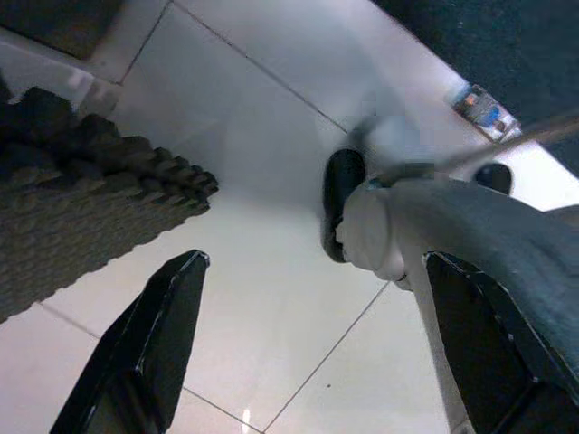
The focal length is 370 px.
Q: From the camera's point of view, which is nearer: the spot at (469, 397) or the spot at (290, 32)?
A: The spot at (469, 397)
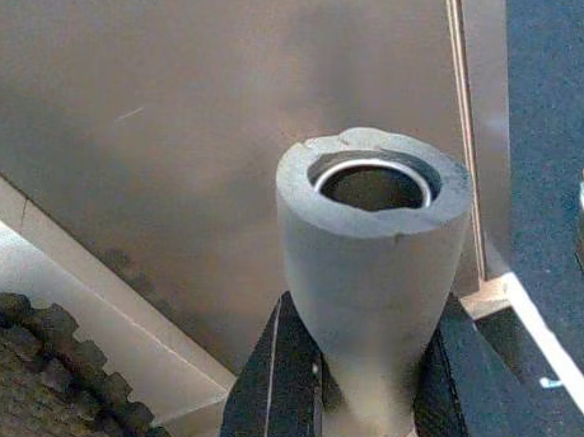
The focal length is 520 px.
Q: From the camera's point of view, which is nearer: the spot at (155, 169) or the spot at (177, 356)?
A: The spot at (155, 169)
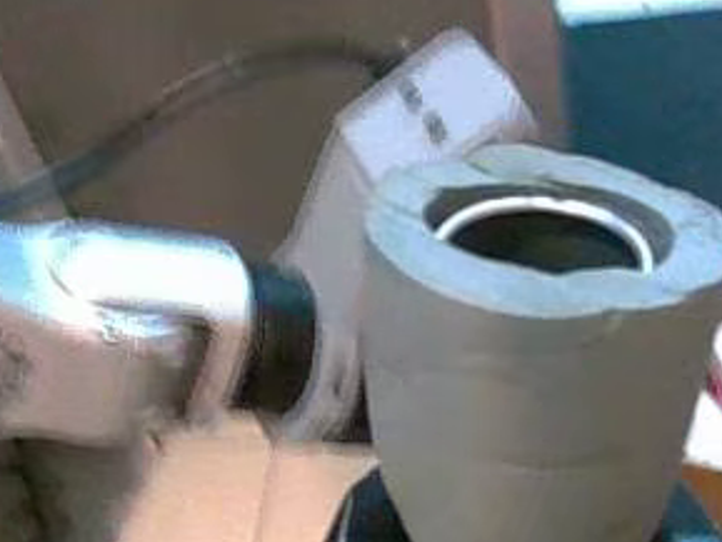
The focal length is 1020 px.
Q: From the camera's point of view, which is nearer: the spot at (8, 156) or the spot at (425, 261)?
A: The spot at (425, 261)
